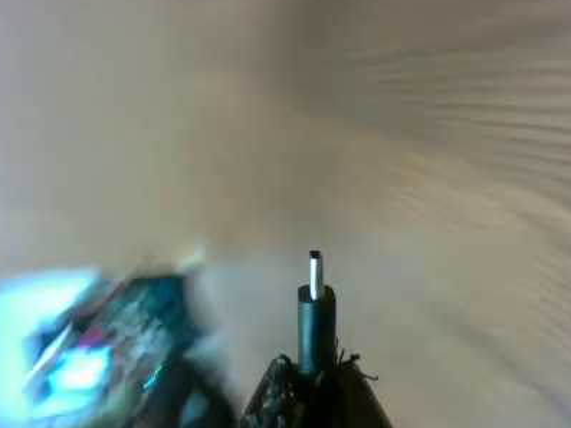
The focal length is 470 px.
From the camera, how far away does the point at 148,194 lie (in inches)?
29.73

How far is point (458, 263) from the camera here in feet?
0.821

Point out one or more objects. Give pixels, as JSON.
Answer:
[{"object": "black charger", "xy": [315, 309]}]

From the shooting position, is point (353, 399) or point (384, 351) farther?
point (384, 351)

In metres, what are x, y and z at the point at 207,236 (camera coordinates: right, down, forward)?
(-0.129, 0.038, 0.808)

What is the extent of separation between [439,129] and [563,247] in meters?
0.104

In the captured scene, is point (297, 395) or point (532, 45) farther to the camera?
point (532, 45)

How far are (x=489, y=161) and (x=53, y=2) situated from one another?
611 mm

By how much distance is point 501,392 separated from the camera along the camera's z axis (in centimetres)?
22.0

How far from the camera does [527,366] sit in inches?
8.10

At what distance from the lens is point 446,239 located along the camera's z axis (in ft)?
0.852

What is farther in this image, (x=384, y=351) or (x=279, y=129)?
(x=279, y=129)

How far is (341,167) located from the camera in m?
0.384

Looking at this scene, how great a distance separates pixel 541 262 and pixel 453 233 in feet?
0.195

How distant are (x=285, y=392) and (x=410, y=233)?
231mm

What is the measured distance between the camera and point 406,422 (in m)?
0.298

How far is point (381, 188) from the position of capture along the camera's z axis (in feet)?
1.062

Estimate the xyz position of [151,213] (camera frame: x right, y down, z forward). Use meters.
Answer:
(-0.211, -0.001, 0.770)
